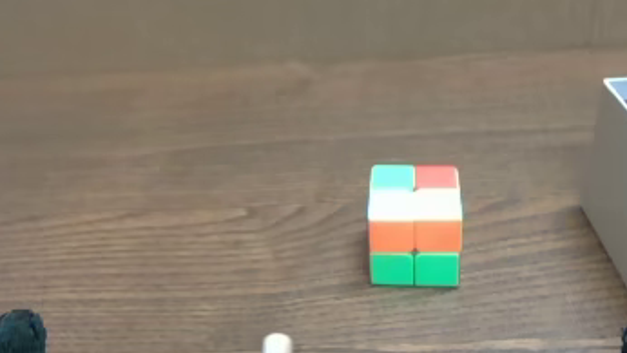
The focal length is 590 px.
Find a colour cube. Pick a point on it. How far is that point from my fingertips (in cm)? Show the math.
Where the fingertips would meet: at (330, 341), depth ≈ 9.5 cm
Colour cube: at (415, 194), depth ≈ 32.2 cm
Ahead = object depth − fingertip depth = 32.2 − 9.5 = 22.7 cm
Right of the fingertips ≈ 4.4 cm
Down from the fingertips ≈ 0.0 cm
Distance = √(ahead² + right² + down²) = √(22.7² + 4.4² + 0.0²) = 23.1 cm
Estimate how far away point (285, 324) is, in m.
0.313
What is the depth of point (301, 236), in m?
0.376
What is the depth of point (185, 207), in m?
0.412
